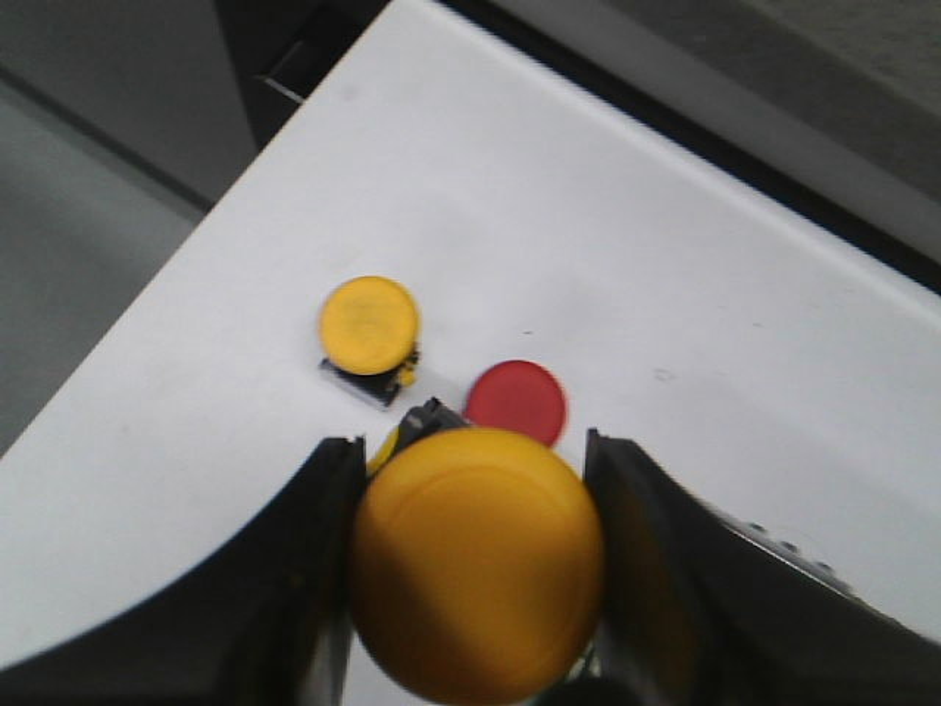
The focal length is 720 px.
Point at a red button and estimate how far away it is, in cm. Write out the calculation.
Location: (518, 396)
Edges: (474, 384), (564, 411)
Apparent size = sqrt((564 - 474)**2 + (411 - 384)**2) = 94 px
Actual size ~ 3.4 cm
Depth = focal length * actual size / apparent size = 720 * 3.4 / 94 = 26.0 cm
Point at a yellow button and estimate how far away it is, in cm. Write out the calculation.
Location: (371, 312)
Edges: (319, 325), (418, 325)
Apparent size = 418 - 319 = 99 px
Actual size ~ 3.6 cm
Depth = focal length * actual size / apparent size = 720 * 3.6 / 99 = 26.2 cm
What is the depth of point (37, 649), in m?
0.29
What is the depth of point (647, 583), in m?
0.09
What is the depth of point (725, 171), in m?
0.39
